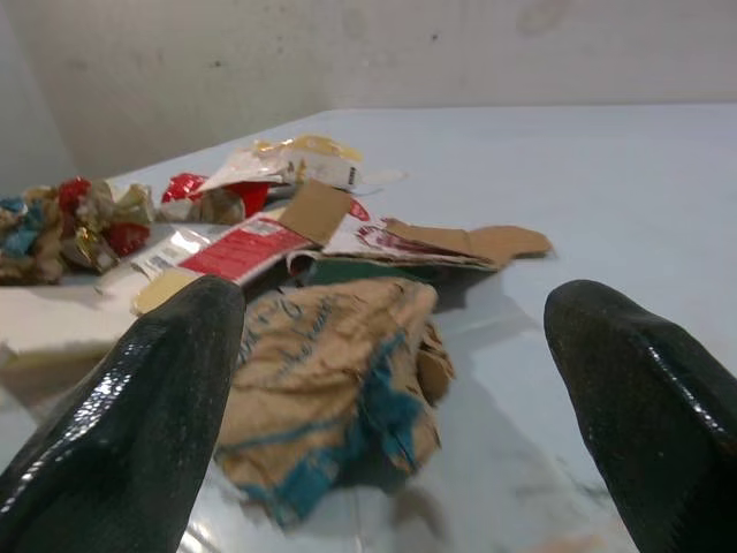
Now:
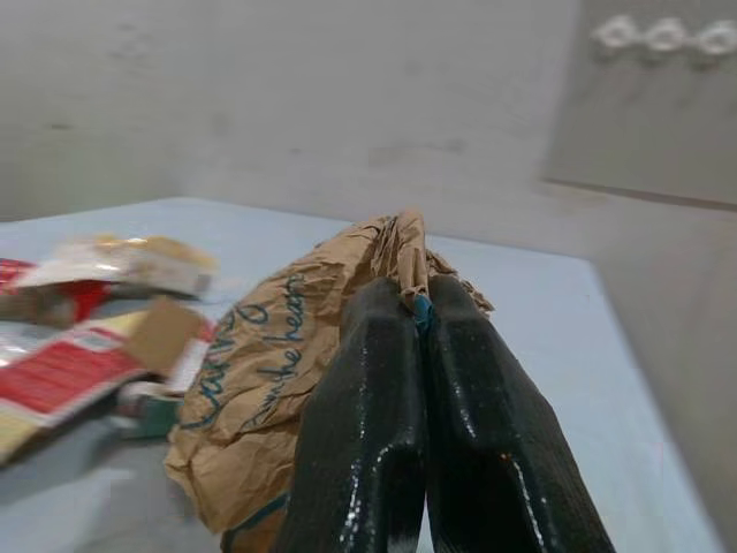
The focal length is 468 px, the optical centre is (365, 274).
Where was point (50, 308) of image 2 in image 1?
[224, 210]
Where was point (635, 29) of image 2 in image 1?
out of view
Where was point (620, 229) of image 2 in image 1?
out of view
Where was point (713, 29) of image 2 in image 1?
out of view
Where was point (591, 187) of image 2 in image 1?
out of view
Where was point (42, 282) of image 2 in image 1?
[215, 186]
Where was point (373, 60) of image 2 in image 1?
out of view
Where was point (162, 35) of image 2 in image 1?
out of view
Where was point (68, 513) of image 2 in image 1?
hidden
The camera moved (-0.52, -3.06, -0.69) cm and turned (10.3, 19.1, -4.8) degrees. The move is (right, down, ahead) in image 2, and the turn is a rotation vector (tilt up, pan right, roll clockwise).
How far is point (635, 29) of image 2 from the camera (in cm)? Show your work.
In image 1: out of view, so can't triangulate
Depth by eye ≈ 66.3 cm
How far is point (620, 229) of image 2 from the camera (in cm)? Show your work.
In image 1: out of view, so can't triangulate
Depth by eye ≈ 82.0 cm
